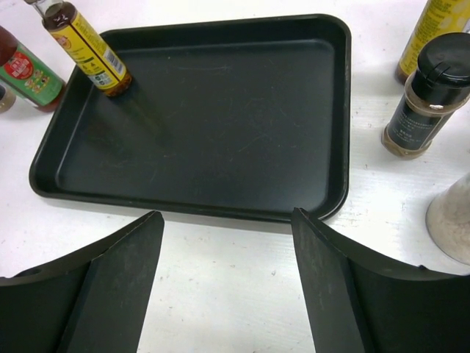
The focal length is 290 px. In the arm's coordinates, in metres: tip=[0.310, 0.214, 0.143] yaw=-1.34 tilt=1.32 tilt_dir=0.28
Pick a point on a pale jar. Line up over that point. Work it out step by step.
Pale jar: at (452, 221)
Going straight down, the gripper lands at: (263, 258)
Error right in the image: about 0.141 m
Error up in the image: about 0.010 m
Image right, in the arm's axes = (cos(yaw), sin(yaw)) = (cos(-1.34), sin(-1.34)) = (0.229, -0.973)
Image up, in the arm's axes = (-sin(yaw), cos(yaw)) = (0.973, 0.229)
Move = error right * image right + error up * image up = 0.141 * (0.229, -0.973) + 0.010 * (0.973, 0.229) = (0.042, -0.135) m
Target = tip + move = (0.310, 0.214) + (0.042, -0.135) = (0.352, 0.079) m
Distance to move = sqrt(0.042^2 + (-0.135)^2) = 0.141 m
Lined up already (within 0.02 m)? 0.141 >= 0.02, so no
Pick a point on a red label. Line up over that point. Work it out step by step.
Red label: at (26, 77)
Going straight down, the gripper lands at: (263, 258)
Error right in the image: about -0.259 m
Error up in the image: about 0.210 m
Image right, in the arm's axes = (cos(yaw), sin(yaw)) = (cos(-1.34), sin(-1.34)) = (0.229, -0.973)
Image up, in the arm's axes = (-sin(yaw), cos(yaw)) = (0.973, 0.229)
Move = error right * image right + error up * image up = -0.259 * (0.229, -0.973) + 0.210 * (0.973, 0.229) = (0.145, 0.300) m
Target = tip + move = (0.310, 0.214) + (0.145, 0.300) = (0.455, 0.514) m
Distance to move = sqrt(0.145^2 + 0.300^2) = 0.333 m
Lined up already (within 0.02 m)? 0.333 >= 0.02, so no
